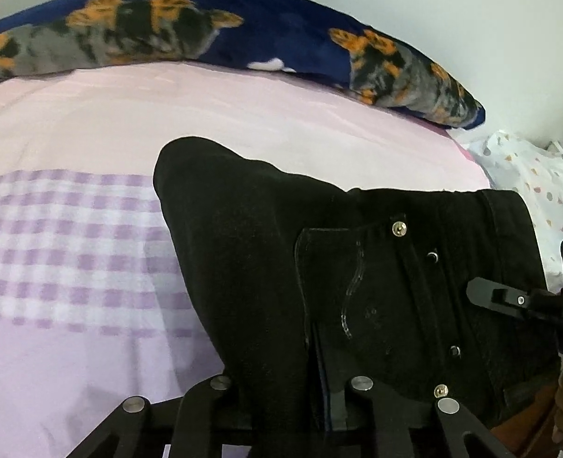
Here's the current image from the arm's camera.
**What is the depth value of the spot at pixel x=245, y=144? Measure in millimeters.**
294 millimeters

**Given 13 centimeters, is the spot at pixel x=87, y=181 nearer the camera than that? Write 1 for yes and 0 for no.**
0

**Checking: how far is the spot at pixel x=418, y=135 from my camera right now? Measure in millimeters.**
499 millimeters

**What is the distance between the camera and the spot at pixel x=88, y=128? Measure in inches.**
9.2 inches

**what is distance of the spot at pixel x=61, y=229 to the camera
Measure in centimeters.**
17.6 centimeters

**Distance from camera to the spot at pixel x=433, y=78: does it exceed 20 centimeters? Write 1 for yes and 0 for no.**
1

